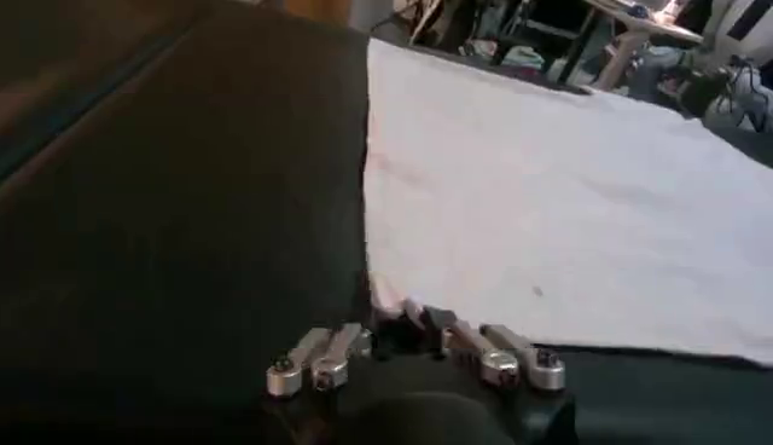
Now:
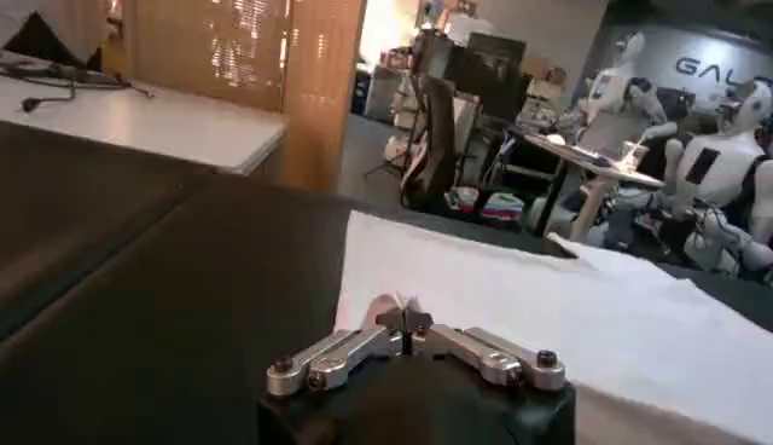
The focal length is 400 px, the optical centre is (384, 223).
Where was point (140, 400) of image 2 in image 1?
[196, 194]
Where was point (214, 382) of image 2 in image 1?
[259, 184]
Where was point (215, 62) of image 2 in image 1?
out of view
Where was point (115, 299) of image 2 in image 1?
[150, 112]
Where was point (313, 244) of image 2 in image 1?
[335, 74]
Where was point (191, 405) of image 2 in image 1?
[242, 200]
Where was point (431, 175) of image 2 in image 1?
[448, 23]
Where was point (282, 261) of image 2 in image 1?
[305, 88]
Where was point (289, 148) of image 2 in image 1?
out of view
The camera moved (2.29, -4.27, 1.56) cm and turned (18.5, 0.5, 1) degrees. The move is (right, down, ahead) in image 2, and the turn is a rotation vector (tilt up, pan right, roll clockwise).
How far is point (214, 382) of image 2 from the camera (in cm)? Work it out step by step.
Same point in image 1: (259, 184)
Lens distortion: small
With the camera's turn undone = (259, 184) rotated by (-18.5, -0.5, -1) degrees = (253, 317)
Parallax in y = 317 − 382 = -65 px
Pixels from centre = 317 − 223 = 94 px
Depth = (focal length × move down − pixels from centre × move ahead) ÷ parallax = (400 × (-4.27) − 94 × 1.56) ÷ (-65) = (-1708 − 146.64) ÷ (-65) = -1854.64 ÷ (-65) = 28.5 cm
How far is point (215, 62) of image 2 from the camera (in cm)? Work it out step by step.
Same point in image 1: out of view, so can't triangulate
Depth by eye ≈ 129.3 cm
